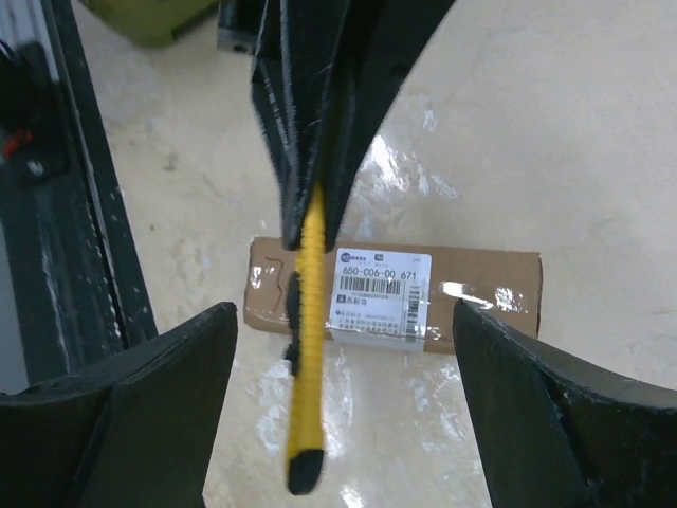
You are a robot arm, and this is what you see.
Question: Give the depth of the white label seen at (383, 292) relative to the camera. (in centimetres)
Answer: 32.8 centimetres

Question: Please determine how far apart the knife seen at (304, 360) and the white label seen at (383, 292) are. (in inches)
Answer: 7.2 inches

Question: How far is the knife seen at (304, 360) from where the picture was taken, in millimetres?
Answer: 151 millimetres

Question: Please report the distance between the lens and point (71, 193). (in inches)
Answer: 18.9 inches

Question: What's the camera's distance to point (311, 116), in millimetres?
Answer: 146 millimetres

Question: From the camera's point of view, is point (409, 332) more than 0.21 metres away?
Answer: Yep

